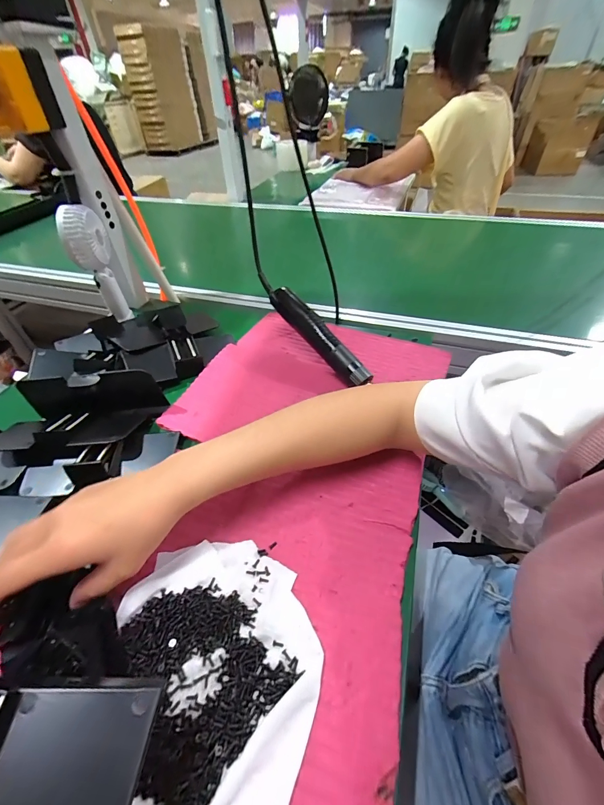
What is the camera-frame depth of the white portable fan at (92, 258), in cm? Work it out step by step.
Edge pixels: (67, 204), (126, 321)
Real size parallel to the image plane ≈ 21.5 cm
Size in the image = √((126 − 67)² + (321 − 204)²) = 131 px
Focal length ≈ 330 px
Depth = focal length × real size / size in the image = 330 × 21.5 / 131 = 54.2 cm
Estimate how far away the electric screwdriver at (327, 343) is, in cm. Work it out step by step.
Edge pixels: (275, 289), (364, 385)
Real size parallel to the image plane ≈ 18.7 cm
Size in the image = √((364 − 275)² + (385 − 289)²) = 131 px
Depth = focal length × real size / size in the image = 330 × 18.7 / 131 = 47.1 cm
